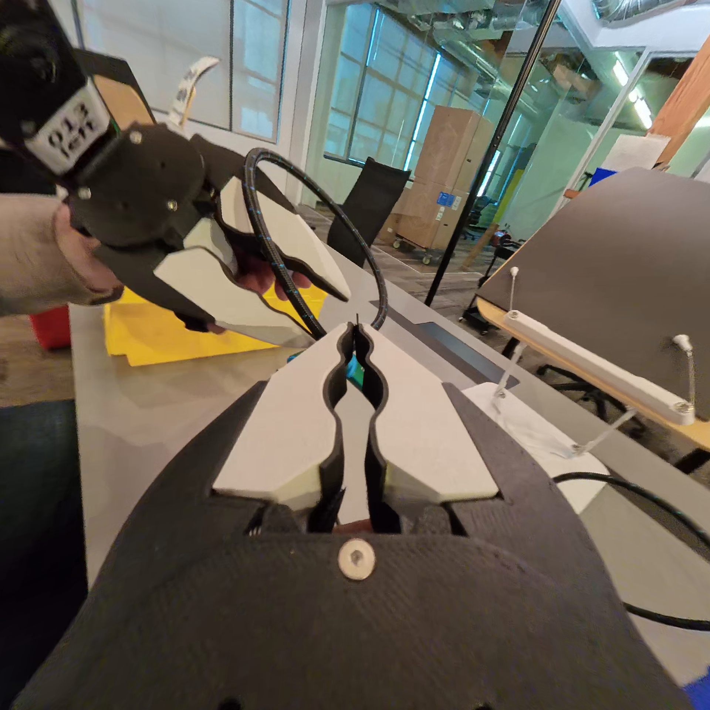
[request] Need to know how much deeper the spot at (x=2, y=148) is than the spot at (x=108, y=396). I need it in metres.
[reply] 1.01
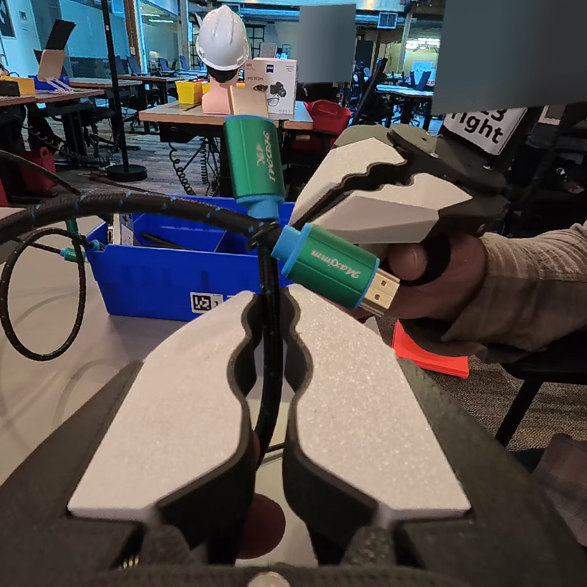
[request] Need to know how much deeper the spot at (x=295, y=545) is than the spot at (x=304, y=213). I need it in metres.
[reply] 0.11
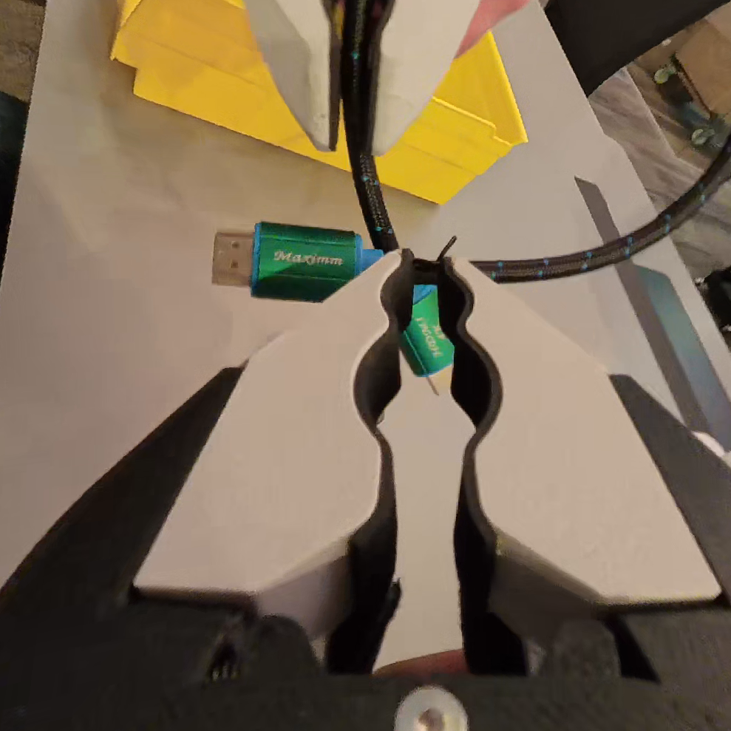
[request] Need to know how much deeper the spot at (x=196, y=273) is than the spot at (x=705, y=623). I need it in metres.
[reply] 0.31
